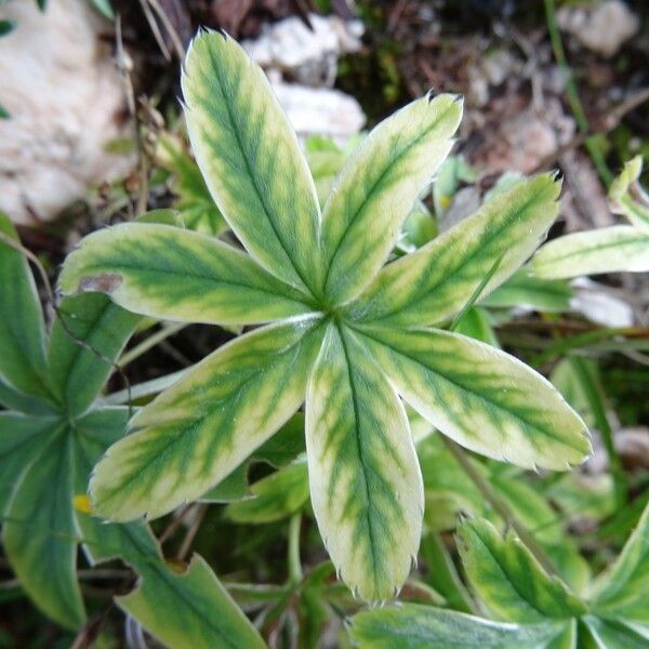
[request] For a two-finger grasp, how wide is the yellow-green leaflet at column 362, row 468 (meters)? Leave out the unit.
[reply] 0.009
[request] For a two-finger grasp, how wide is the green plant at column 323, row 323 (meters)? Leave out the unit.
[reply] 0.048
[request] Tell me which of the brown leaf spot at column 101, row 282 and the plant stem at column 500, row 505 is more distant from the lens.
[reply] plant stem
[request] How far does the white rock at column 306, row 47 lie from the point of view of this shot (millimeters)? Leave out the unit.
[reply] 164
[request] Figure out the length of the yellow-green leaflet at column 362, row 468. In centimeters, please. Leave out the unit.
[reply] 2.3
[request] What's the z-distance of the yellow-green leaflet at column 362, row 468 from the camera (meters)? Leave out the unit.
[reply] 0.102
